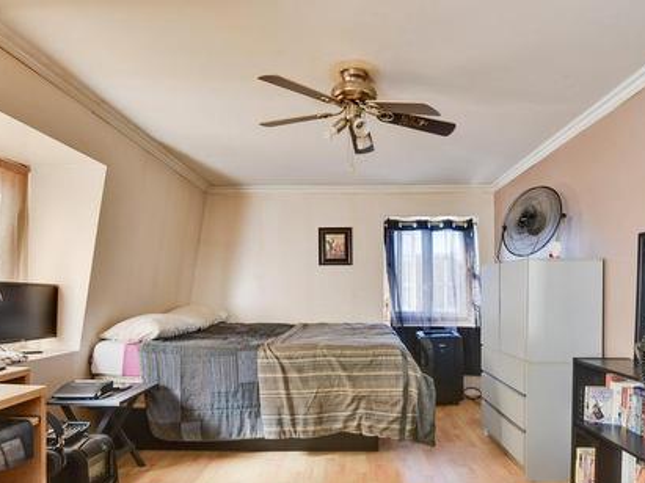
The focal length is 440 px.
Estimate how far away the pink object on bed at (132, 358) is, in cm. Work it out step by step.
Edges: (132, 343), (131, 377)
Physical size ≈ 23.6 cm
Size in the image = √((132 - 131)² + (377 - 343)²) = 34 px
Distance from the camera = focal length × physical size / size in the image = 440 × 23.6 / 34 = 305.4 cm
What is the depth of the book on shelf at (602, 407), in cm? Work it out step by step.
Edges: (601, 385), (601, 423)
Physical size ≈ 20.1 cm
Size in the image = 423 - 385 = 38 px
Distance from the camera = focal length × physical size / size in the image = 440 × 20.1 / 38 = 232.7 cm
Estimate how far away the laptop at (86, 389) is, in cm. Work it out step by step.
Edges: (55, 391), (113, 388)
Physical size ≈ 34.2 cm
Size in the image = √((113 - 55)² + (391 - 388)²) = 58 px
Distance from the camera = focal length × physical size / size in the image = 440 × 34.2 / 58 = 259.4 cm
